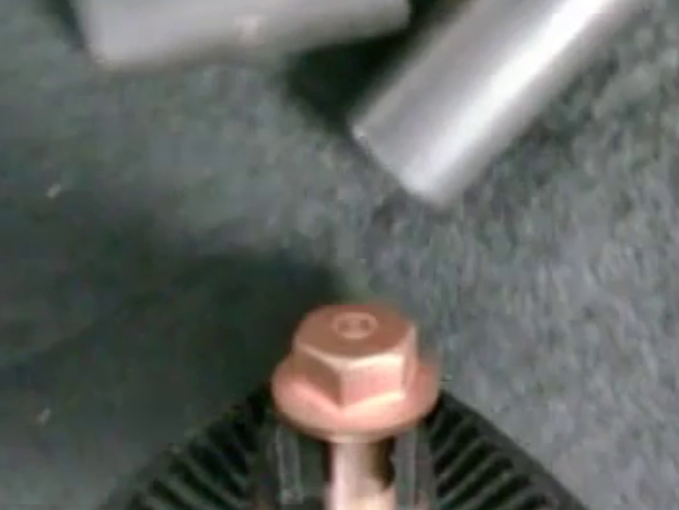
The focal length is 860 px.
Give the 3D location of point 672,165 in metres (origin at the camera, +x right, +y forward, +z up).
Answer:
(0.045, 0.114, 0.012)

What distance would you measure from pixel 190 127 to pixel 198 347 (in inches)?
1.33

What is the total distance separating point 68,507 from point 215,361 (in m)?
0.038

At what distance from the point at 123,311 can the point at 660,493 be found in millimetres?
86

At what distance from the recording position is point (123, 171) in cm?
12.1

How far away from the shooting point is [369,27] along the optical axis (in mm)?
107

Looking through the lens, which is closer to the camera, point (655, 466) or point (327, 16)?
point (327, 16)

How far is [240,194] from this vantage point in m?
0.120

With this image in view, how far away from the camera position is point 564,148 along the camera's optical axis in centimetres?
11.5

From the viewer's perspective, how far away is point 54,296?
13.1cm

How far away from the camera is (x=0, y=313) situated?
13.3 cm

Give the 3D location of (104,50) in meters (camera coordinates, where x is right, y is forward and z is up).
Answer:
(-0.028, 0.111, 0.025)

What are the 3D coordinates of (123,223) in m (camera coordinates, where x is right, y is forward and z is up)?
(-0.030, 0.125, 0.004)

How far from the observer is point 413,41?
108 millimetres

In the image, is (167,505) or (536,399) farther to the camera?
(536,399)

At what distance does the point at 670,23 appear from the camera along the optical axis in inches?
4.26

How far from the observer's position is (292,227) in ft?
0.398

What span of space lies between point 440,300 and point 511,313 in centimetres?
1.0

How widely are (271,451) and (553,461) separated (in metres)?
0.046
